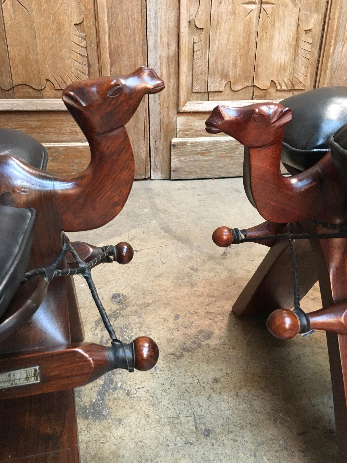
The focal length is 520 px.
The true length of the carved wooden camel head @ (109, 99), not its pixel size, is 15.3 cm.
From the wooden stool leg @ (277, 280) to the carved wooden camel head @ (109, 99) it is 65.5 cm.
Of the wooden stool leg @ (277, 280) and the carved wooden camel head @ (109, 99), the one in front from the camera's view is the carved wooden camel head.
